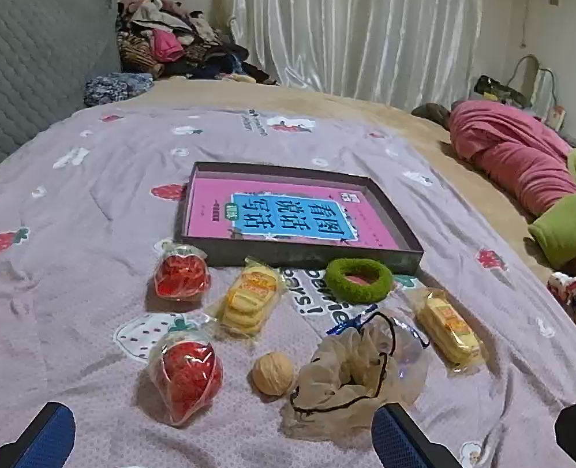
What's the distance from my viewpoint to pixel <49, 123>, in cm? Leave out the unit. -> 87.7
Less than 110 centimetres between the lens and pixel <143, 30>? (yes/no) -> no
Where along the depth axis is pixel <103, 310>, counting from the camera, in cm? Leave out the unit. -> 29.3
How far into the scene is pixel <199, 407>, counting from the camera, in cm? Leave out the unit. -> 21.2
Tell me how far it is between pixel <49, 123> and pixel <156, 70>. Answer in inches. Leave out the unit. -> 35.4
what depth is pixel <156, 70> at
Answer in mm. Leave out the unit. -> 1620
